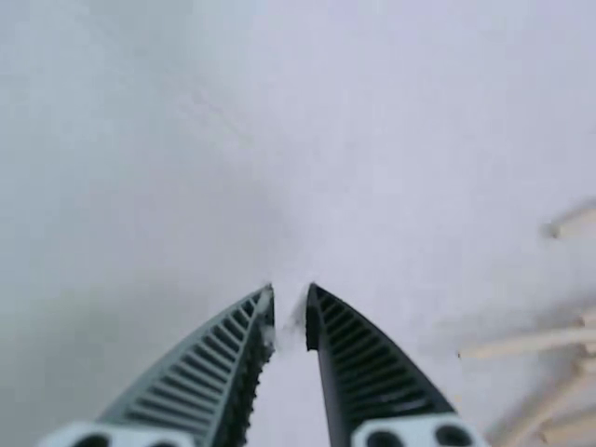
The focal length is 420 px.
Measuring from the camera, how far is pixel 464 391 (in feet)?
0.58

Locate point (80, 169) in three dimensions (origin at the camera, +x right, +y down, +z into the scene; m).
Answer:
(-0.090, -0.021, 0.182)

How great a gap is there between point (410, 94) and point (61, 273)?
16.7 cm

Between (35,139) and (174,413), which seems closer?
(174,413)

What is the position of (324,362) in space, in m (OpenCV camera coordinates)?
(0.009, 0.037, 0.109)

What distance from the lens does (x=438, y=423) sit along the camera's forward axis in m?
0.08

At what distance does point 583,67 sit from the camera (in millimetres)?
183

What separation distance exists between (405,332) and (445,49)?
0.12 metres

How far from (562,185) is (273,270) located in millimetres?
129

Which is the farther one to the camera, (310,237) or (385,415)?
(310,237)

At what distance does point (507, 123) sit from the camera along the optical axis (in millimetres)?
182

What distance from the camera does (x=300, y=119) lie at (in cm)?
18.2

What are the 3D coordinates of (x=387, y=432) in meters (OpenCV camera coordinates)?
(0.018, 0.039, 0.077)

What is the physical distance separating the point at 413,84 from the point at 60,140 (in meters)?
0.15

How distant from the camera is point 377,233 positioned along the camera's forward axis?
180 millimetres

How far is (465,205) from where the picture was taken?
18.1cm

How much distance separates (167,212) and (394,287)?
10.2 cm

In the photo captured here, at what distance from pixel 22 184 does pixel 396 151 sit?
0.16 metres

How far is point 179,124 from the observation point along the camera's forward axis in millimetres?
182

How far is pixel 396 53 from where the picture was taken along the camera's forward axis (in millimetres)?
184

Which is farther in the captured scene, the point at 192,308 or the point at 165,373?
the point at 192,308
